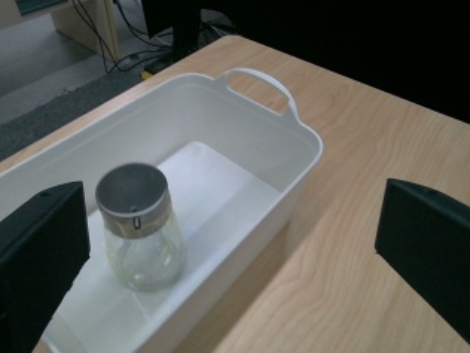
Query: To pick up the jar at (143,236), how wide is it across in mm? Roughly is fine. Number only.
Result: 52
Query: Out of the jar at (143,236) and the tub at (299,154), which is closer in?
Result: jar
